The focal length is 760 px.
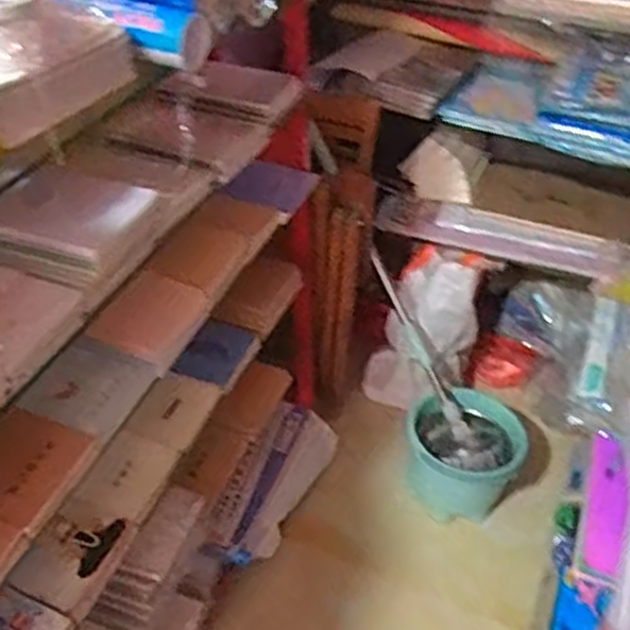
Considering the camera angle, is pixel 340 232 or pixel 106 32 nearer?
pixel 106 32

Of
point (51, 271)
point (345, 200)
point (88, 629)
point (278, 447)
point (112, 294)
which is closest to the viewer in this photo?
point (51, 271)

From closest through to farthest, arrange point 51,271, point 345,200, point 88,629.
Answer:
point 51,271, point 88,629, point 345,200

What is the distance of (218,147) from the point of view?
1073 mm

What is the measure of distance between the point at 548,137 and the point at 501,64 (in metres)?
0.19

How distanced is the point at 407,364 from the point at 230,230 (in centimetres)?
77.2

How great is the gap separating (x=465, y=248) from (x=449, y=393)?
343 millimetres

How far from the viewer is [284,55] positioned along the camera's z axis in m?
1.35

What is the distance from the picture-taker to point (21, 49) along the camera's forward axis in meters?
0.68

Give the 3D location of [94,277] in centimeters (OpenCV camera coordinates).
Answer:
(-23.6, -4.0, 79.2)

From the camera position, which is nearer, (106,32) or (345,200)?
(106,32)

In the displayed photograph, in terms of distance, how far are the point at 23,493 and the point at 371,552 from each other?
0.93m

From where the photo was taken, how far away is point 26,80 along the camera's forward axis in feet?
2.27

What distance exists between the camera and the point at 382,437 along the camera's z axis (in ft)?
5.70

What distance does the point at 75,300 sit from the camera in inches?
30.31

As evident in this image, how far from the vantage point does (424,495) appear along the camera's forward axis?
1.66 meters

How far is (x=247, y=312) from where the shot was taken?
4.445ft

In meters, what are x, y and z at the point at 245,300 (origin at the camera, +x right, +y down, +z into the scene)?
(-0.124, -0.027, 1.353)

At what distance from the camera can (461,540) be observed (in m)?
1.62

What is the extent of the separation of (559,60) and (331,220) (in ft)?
1.89

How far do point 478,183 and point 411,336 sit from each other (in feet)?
1.30

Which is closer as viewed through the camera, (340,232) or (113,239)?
(113,239)

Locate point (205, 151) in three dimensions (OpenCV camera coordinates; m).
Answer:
(-0.156, -0.233, 1.064)
